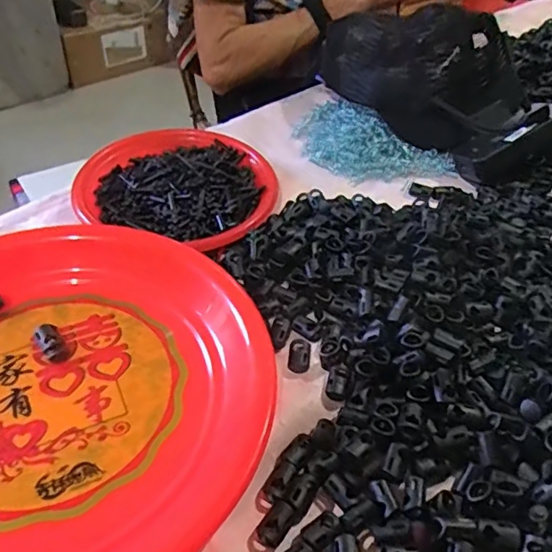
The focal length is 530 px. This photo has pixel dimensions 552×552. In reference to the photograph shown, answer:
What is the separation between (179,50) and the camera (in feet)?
2.945

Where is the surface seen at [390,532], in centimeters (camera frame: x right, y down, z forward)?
(5.7, 12.8, 26.6)

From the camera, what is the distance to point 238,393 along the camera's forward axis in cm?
32.0

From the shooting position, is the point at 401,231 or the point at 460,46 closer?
the point at 401,231

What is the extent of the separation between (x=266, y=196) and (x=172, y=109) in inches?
63.27

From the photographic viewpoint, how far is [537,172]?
502mm

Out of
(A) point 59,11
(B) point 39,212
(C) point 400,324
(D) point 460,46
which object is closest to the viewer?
(C) point 400,324

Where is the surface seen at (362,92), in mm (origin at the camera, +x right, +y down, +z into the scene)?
(88, -186, 540)

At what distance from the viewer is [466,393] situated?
32.7cm

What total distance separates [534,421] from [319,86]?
459 millimetres

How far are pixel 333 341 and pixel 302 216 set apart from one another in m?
0.124

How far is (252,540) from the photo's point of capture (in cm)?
27.1

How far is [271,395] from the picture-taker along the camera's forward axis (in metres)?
0.306

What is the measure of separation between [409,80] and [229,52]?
0.356 m

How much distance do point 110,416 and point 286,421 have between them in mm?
103

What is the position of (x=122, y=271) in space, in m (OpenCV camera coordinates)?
(-0.110, -0.003, 0.381)

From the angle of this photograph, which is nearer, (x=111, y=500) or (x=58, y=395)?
(x=111, y=500)

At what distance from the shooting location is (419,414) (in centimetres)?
30.4

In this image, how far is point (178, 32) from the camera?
894 millimetres

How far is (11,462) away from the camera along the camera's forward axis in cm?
28.8

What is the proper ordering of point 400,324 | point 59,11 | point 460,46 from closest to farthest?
point 400,324, point 460,46, point 59,11

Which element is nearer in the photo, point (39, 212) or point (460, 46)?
point (39, 212)
